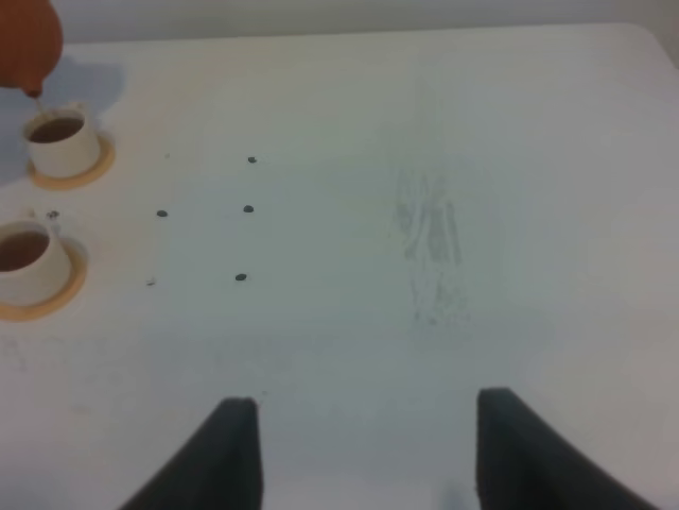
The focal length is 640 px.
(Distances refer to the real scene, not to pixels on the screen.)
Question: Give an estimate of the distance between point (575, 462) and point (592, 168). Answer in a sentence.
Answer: In the real scene, point (575, 462) and point (592, 168) are separated by 46.6 centimetres, point to point.

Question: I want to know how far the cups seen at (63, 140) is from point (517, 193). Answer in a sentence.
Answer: The straight-line distance between the cups seen at (63, 140) and point (517, 193) is 35.3 centimetres.

